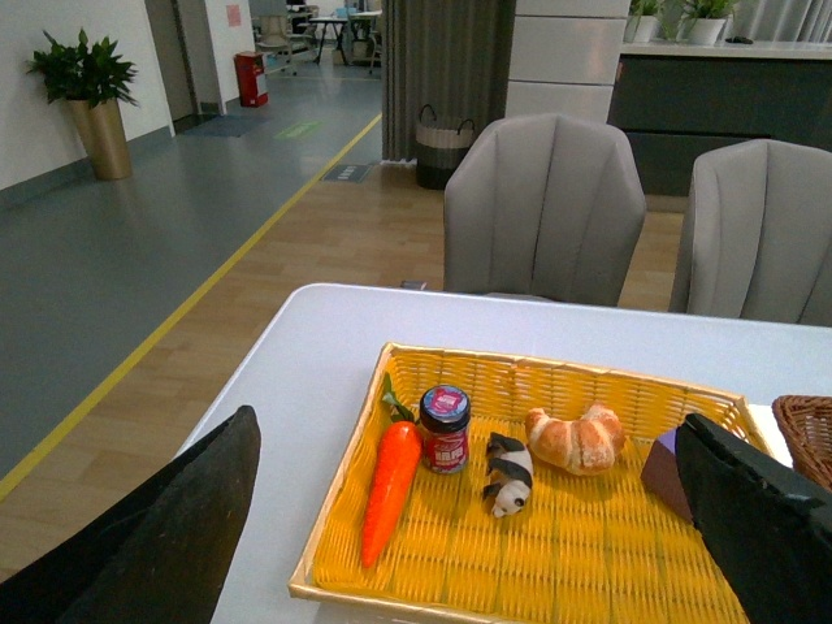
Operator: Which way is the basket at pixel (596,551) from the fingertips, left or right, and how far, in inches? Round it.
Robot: 6 in right
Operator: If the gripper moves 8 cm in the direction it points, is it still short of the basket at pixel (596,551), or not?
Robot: Yes
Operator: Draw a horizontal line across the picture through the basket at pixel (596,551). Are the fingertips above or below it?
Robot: Above
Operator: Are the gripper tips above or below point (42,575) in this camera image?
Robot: Above
